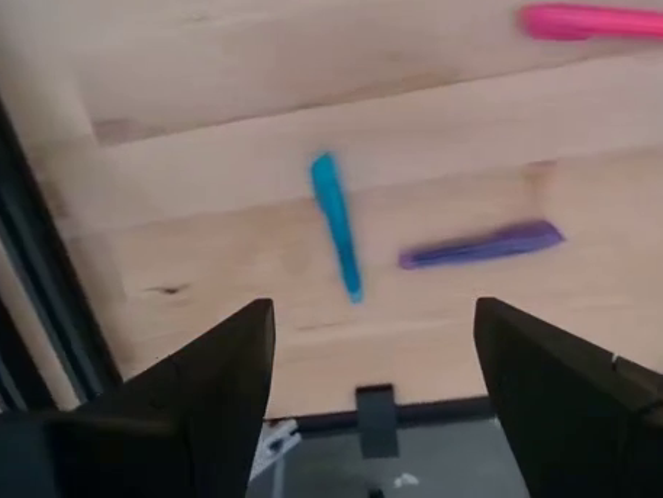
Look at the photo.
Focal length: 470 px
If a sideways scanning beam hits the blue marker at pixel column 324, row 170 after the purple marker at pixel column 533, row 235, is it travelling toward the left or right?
left
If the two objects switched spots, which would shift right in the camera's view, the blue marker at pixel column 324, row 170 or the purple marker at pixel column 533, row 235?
the blue marker
